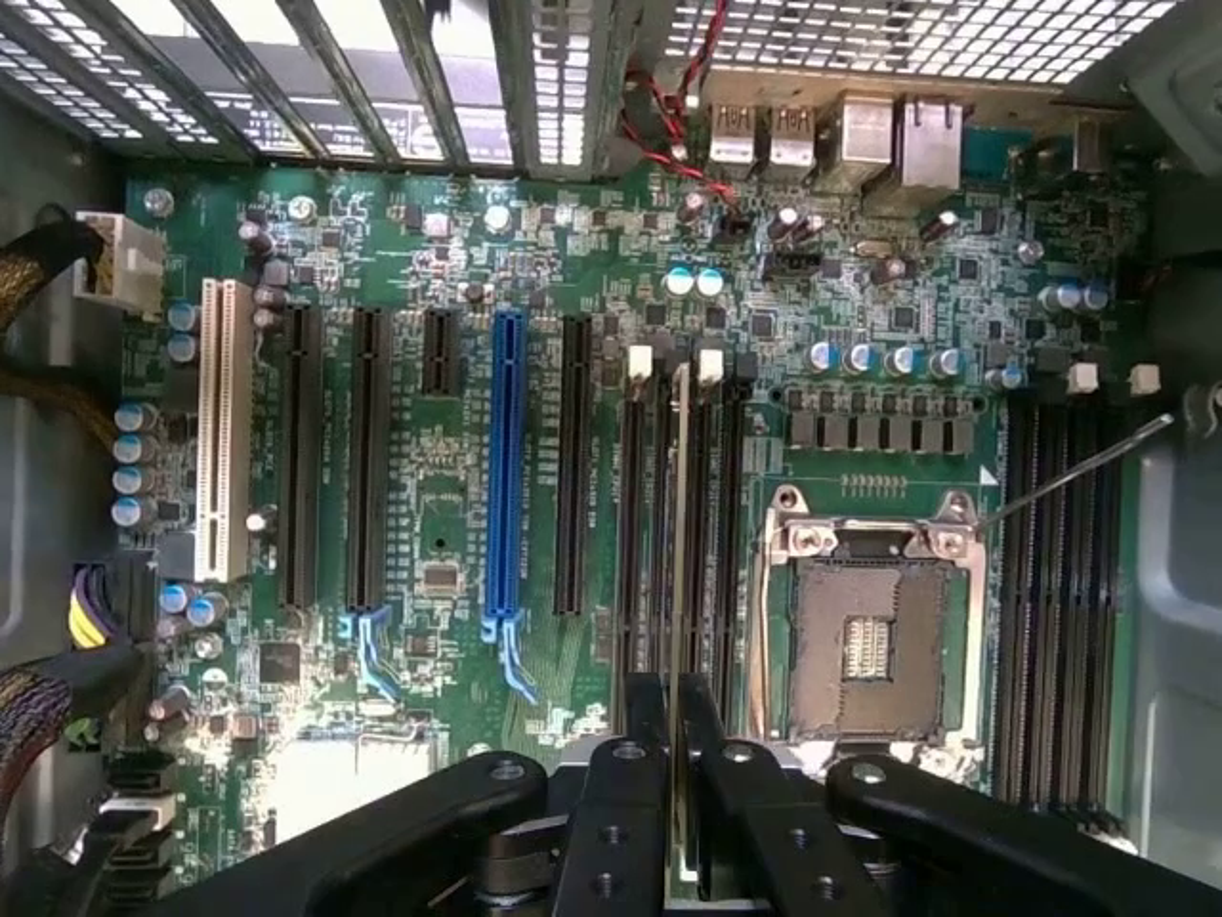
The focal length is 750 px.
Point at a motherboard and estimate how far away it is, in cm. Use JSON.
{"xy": [461, 251], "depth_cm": 23.0}
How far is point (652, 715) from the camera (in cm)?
12.8
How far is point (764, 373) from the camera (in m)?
0.237
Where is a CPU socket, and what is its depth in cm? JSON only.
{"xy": [869, 633], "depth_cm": 23.9}
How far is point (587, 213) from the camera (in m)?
0.232
